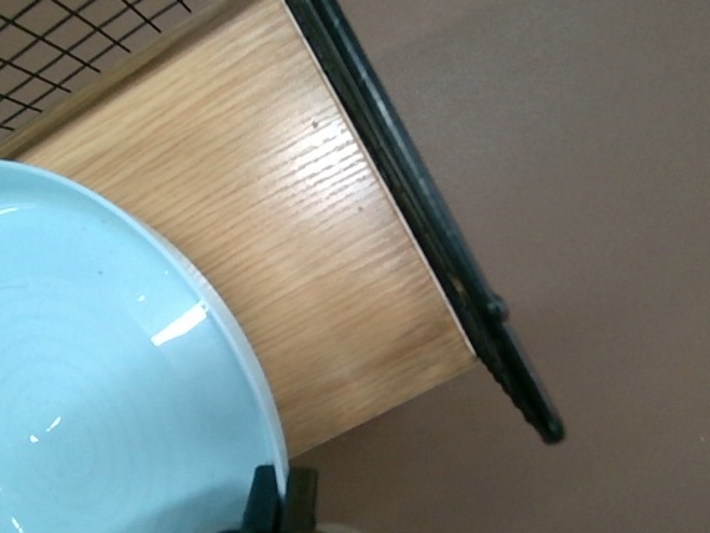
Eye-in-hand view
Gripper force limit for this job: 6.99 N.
How far does the plate at pixel <28, 428> lie from the point of view of this shot?
~17.7 cm.

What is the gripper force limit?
6.99 N

How much distance separates the camera from the spot at pixel <191, 73>?
~19.9 cm.

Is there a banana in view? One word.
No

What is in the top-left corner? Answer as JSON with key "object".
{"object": "black wire grid"}

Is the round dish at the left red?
No, it's light blue.

